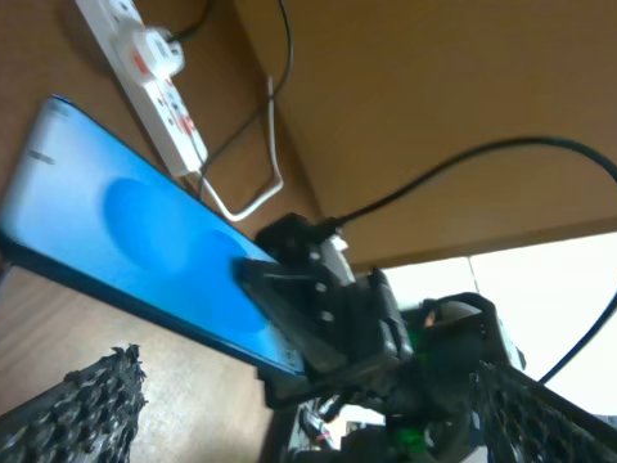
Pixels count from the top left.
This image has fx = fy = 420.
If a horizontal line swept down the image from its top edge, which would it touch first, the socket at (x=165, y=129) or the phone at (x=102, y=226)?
the socket
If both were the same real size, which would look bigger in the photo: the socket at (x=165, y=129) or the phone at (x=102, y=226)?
the phone
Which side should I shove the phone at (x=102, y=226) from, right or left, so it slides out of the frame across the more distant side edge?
left
